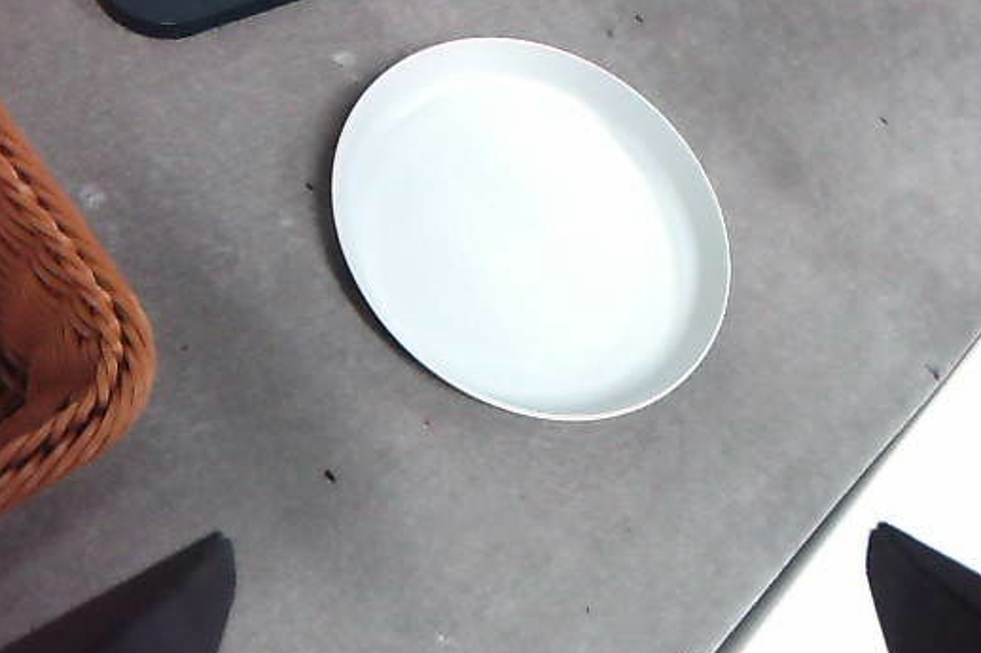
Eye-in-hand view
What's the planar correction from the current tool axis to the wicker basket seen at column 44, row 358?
The in-plane displacement from the gripper axis to the wicker basket seen at column 44, row 358 amounts to 15.8 centimetres left and 2.6 centimetres down.

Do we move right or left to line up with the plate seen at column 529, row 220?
Horizontally, the plate seen at column 529, row 220 is offset from the gripper to the left.

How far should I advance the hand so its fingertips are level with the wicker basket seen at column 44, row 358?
The approach-axis offset between the TCP and the wicker basket seen at column 44, row 358 is 14.4 centimetres.

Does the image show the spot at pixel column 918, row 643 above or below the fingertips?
The spot at pixel column 918, row 643 appears below the fingertips in the image.

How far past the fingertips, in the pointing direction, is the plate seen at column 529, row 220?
Measured along the approach axis, the fingertips are short of the plate seen at column 529, row 220 by 28.2 centimetres.

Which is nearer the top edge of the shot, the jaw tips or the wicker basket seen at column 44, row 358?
The wicker basket seen at column 44, row 358 is nearer the top of the shot than the jaw tips.

